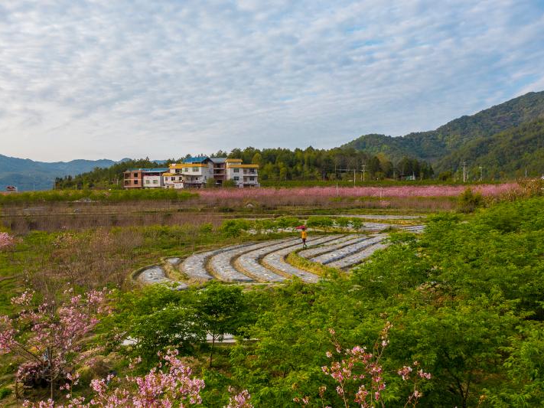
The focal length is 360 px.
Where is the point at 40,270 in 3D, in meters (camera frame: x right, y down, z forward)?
(-10.00, 2.88, 15.55)

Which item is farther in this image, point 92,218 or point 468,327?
point 92,218

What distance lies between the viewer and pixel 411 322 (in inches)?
216

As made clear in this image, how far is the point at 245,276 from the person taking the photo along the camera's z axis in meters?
14.6

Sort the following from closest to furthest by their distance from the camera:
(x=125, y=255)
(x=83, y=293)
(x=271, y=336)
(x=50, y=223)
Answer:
(x=271, y=336)
(x=83, y=293)
(x=125, y=255)
(x=50, y=223)

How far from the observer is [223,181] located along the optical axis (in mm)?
74701

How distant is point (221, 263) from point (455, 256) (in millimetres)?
10264

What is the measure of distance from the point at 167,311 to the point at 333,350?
3314mm

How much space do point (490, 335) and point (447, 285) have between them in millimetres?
4289

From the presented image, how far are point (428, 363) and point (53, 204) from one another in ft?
135

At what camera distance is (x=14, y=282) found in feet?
47.8

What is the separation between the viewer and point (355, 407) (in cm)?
428

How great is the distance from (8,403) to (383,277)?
333 inches

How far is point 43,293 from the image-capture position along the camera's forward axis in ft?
38.9

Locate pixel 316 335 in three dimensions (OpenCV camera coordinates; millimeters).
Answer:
(645, 1918, 5281)

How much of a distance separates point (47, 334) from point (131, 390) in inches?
81.3

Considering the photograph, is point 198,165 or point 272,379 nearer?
point 272,379

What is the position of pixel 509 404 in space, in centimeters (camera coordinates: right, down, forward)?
(271, 228, 416)

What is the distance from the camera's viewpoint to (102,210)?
114 ft

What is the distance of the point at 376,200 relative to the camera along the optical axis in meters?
43.5

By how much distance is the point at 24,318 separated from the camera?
10438 millimetres

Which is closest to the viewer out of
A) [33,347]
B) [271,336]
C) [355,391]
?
[355,391]

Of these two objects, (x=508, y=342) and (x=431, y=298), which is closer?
(x=508, y=342)
